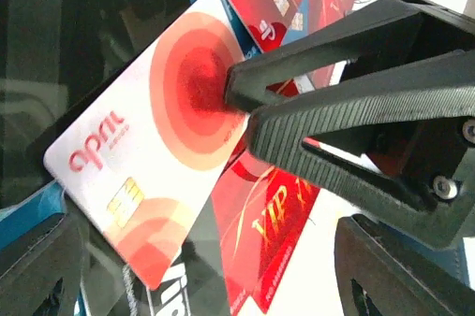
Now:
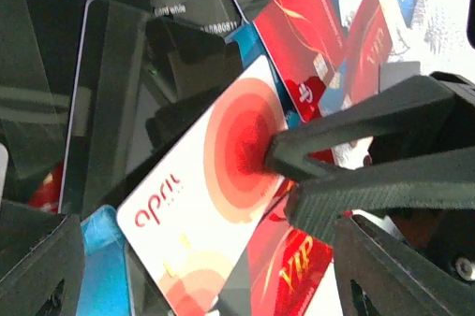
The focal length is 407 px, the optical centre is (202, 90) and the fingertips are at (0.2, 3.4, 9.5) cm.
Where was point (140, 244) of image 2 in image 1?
[78, 190]
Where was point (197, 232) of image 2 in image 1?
[150, 180]
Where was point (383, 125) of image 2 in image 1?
[349, 51]
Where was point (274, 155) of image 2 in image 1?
[234, 89]
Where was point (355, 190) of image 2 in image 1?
[318, 108]
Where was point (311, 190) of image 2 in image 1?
[270, 113]
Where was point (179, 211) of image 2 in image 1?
[124, 154]
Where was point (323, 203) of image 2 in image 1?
[284, 126]
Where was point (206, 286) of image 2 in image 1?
[165, 236]
